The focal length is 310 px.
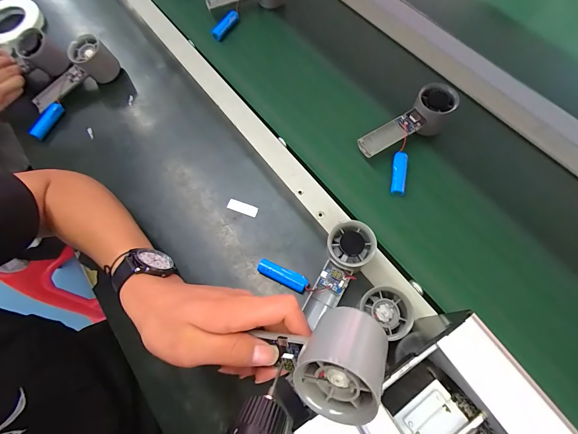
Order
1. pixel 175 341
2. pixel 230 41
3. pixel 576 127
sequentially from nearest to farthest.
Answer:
pixel 175 341 < pixel 576 127 < pixel 230 41

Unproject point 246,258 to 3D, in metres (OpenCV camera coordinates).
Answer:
(-0.058, 0.057, 0.421)

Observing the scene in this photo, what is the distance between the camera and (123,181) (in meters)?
0.479

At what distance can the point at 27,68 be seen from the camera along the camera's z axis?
1.747 ft

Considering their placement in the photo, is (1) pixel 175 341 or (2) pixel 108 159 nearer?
(1) pixel 175 341

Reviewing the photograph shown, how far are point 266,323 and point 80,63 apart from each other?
21.26 inches

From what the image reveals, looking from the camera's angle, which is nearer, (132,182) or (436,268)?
(436,268)

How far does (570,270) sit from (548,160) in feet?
0.565

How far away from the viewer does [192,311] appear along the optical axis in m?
0.234

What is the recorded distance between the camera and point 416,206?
45.4 centimetres

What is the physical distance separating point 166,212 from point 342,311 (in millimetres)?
323

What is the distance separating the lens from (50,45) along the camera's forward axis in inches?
20.37

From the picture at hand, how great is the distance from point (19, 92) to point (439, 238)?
2.333 feet

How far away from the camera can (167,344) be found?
229 millimetres

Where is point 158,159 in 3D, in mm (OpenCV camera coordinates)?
(-211, -93, 495)

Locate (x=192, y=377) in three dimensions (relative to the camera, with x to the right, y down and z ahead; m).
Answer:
(-0.119, 0.197, 0.378)

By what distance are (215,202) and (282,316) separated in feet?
0.855

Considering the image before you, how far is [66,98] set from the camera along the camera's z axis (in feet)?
1.718

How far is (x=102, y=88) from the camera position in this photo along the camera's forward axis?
0.547 m

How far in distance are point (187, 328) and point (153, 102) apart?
453mm

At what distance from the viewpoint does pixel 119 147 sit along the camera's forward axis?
50.4cm

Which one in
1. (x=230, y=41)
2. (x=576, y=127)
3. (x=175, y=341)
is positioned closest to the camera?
(x=175, y=341)
